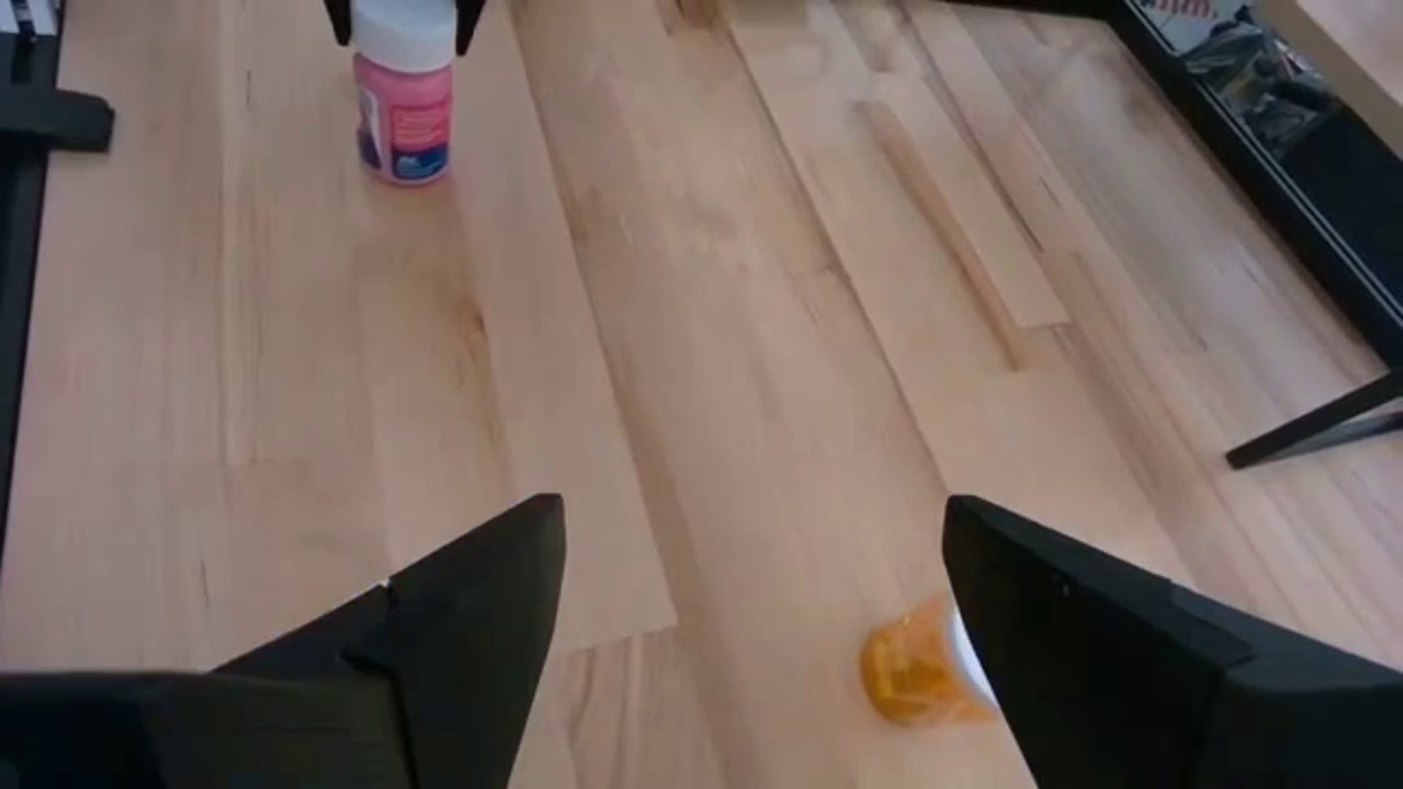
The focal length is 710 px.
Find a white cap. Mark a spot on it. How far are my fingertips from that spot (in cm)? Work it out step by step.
Where the fingertips would meet: at (768, 520), depth ≈ 10.9 cm
White cap: at (397, 40), depth ≈ 25.9 cm
Ahead = object depth - fingertip depth = 25.9 - 10.9 = 15.0 cm
Right of the fingertips ≈ -12.1 cm
Down from the fingertips ≈ -15.0 cm
Distance = √(ahead² + right² + down²) = √(15.0² + (-12.1)² + (-15.0)²) = 24.4 cm
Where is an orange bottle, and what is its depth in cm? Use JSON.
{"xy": [924, 676], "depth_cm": 22.8}
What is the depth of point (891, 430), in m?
0.327
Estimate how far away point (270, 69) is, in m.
0.329
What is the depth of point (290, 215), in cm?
29.3
